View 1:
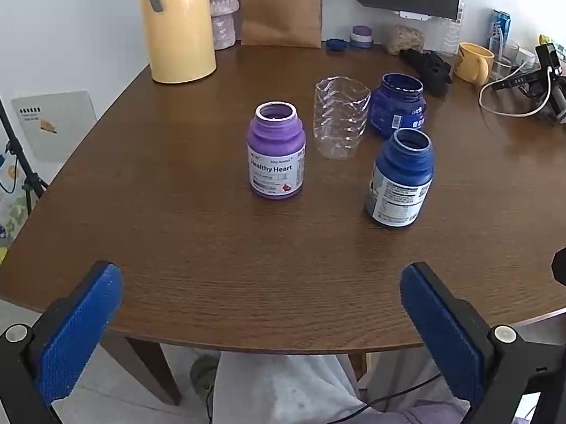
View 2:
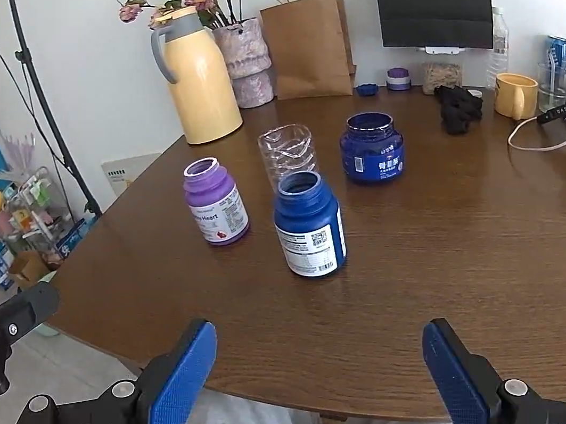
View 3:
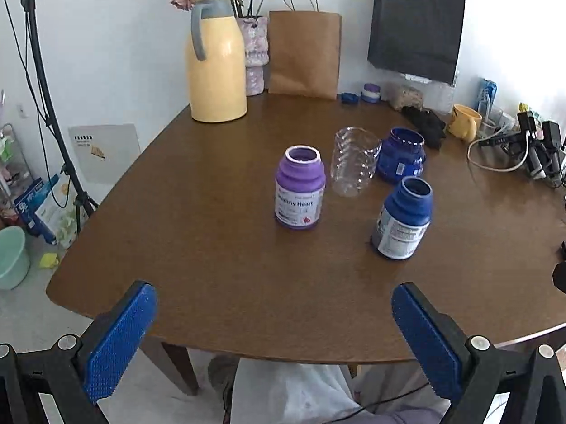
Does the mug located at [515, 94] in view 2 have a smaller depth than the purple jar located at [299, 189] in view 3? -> nope
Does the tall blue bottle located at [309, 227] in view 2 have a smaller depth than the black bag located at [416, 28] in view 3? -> yep
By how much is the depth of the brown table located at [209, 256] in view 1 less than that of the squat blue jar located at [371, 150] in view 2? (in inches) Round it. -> 3 inches
